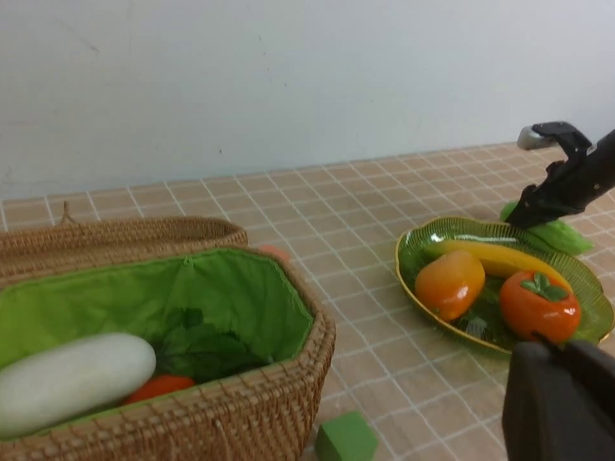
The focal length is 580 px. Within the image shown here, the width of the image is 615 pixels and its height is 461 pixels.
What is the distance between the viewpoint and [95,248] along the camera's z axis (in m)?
0.64

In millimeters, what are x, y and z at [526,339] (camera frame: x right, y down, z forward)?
(229, 114, 597)

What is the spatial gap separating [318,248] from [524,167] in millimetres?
489

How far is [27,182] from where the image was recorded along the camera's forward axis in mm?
718

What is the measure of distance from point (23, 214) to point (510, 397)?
68.1 cm

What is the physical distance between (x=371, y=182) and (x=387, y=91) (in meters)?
0.14

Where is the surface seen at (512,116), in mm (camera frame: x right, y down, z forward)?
(376, -209, 1056)

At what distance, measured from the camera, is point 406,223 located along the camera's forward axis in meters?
0.79

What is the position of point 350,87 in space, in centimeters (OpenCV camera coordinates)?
(6.4, -21.1, 85.2)

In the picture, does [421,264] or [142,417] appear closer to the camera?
[142,417]

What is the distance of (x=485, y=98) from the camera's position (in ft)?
3.26

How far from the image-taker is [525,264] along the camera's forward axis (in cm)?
66.9

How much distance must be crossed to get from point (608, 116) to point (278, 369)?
1094mm

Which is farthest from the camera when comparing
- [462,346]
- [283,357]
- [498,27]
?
[498,27]

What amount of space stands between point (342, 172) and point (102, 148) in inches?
13.59

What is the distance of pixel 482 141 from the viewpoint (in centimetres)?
105.7

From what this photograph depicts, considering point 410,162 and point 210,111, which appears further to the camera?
point 410,162

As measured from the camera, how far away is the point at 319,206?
2.612 feet

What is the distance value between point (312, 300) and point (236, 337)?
10.4 centimetres

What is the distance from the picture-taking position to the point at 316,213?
779mm

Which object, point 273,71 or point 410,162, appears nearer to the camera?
point 273,71

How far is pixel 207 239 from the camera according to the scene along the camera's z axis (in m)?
0.65

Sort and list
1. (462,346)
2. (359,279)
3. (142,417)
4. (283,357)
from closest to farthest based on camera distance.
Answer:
(142,417) → (283,357) → (462,346) → (359,279)
